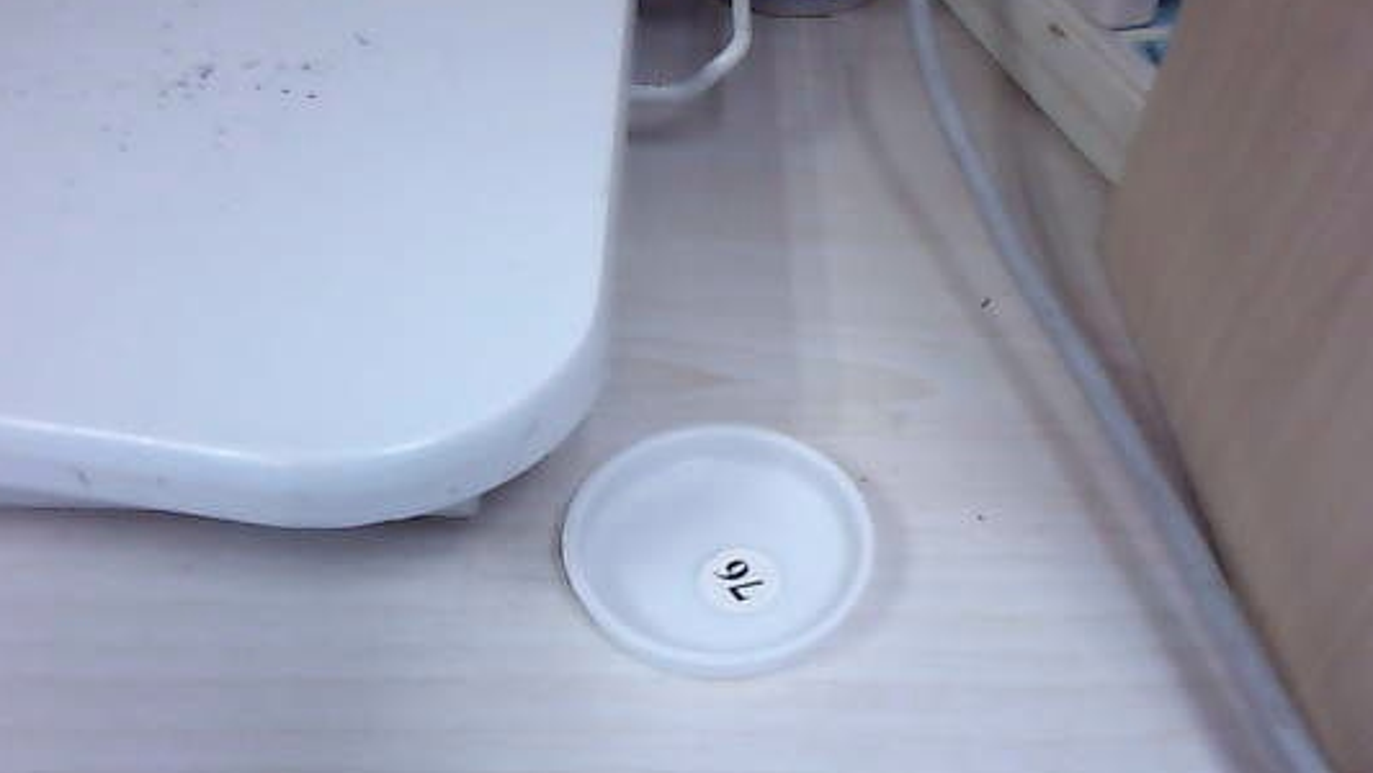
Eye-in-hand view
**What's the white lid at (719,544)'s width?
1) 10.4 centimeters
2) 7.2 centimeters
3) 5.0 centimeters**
2

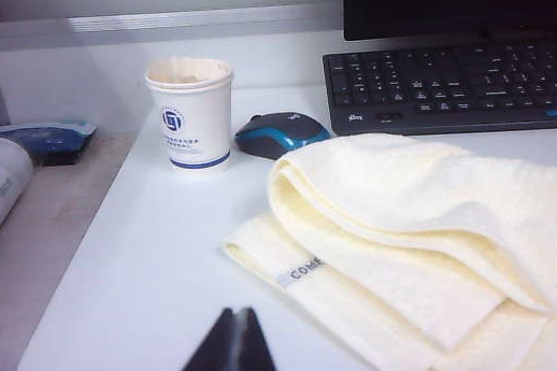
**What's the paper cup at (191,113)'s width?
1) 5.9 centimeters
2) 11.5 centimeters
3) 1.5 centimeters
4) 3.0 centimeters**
1

